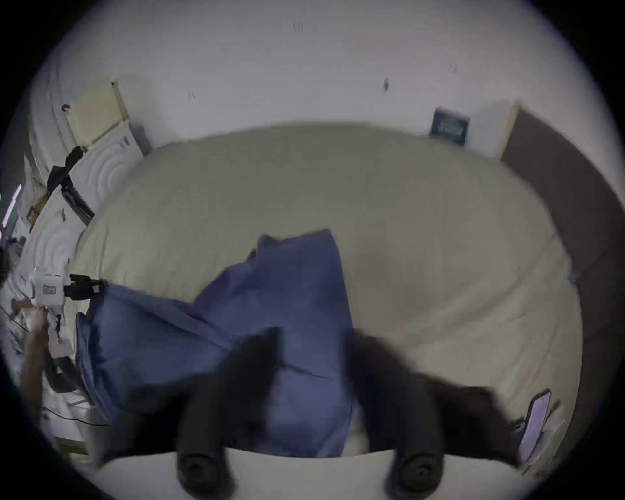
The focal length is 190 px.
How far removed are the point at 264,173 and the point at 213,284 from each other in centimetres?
29.2

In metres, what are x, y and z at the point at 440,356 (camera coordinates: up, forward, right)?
(-0.128, 0.164, 0.154)

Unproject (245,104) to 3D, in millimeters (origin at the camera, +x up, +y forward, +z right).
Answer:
(704, 674, -322)

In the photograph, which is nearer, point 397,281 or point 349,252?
point 397,281

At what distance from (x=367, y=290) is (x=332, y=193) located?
0.656 ft

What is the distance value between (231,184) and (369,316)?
403mm

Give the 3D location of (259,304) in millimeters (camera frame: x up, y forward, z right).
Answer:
(-70, 226, -68)

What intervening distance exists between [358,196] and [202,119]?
103.7cm

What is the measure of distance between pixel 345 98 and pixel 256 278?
30.88 inches

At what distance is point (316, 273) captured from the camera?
24.1 cm

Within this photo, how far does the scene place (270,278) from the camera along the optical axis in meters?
0.242

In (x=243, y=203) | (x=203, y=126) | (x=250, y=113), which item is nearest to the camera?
(x=243, y=203)

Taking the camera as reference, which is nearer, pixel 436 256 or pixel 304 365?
pixel 304 365

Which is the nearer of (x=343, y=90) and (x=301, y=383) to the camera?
(x=301, y=383)

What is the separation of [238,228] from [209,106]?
3.014 feet

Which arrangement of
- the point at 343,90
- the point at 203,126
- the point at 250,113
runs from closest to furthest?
1. the point at 343,90
2. the point at 250,113
3. the point at 203,126

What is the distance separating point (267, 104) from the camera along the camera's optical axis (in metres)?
0.665

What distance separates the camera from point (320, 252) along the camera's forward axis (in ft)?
0.861

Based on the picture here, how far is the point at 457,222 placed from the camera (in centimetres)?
27.3

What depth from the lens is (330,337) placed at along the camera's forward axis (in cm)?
19.6

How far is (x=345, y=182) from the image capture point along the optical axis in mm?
362

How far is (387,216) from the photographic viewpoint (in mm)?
295

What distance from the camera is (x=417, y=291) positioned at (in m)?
0.215
